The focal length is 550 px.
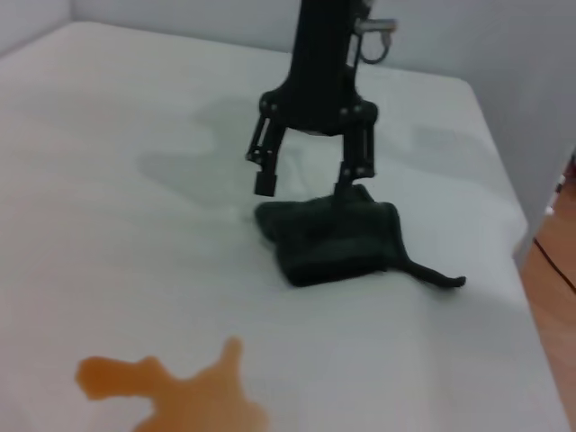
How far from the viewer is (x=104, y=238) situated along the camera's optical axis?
1.315 ft

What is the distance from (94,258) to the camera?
0.380m

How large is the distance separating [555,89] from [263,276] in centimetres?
61.4

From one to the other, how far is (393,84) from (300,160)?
28.7 centimetres

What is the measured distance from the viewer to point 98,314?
337mm

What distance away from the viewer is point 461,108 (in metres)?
0.707

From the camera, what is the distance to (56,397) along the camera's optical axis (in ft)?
0.939

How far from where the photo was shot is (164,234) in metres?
0.412

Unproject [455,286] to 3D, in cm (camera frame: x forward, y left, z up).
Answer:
(39.6, -12.5, -4.9)

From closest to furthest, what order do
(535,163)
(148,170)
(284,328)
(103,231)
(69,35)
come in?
(284,328) < (103,231) < (148,170) < (69,35) < (535,163)

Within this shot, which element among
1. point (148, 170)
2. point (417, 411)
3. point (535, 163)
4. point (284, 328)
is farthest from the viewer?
point (535, 163)

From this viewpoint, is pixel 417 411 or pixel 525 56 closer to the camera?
pixel 417 411

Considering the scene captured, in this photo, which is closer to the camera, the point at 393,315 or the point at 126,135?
the point at 393,315

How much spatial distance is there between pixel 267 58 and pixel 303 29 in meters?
0.451

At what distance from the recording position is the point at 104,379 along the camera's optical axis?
29.9 cm

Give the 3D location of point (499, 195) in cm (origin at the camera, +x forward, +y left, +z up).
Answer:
(52.5, -20.7, 2.2)

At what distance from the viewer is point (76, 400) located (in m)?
0.286

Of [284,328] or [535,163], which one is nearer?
[284,328]

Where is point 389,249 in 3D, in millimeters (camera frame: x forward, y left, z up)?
(408, -80, -23)

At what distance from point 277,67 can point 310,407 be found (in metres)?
0.556

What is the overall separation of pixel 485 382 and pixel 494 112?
0.591m

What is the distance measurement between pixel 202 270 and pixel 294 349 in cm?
9.2

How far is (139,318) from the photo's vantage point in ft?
1.112
